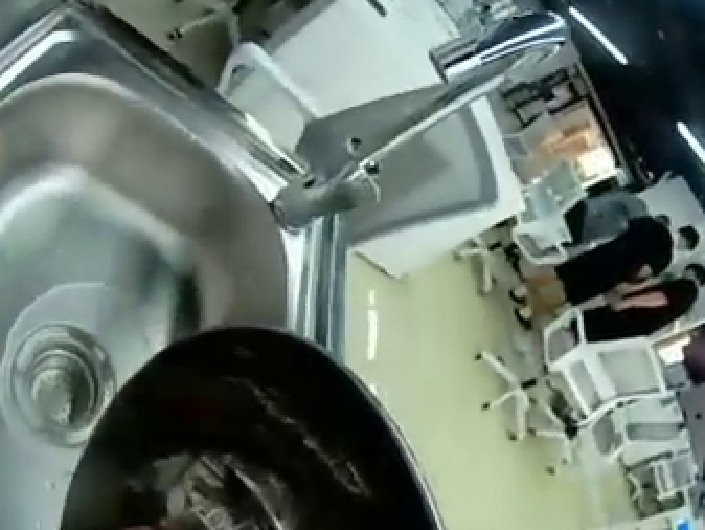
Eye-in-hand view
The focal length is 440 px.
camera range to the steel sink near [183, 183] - 0.44 m
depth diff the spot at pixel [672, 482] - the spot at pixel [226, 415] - 3.26 m
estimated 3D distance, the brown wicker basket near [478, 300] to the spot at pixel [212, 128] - brown wicker basket not found
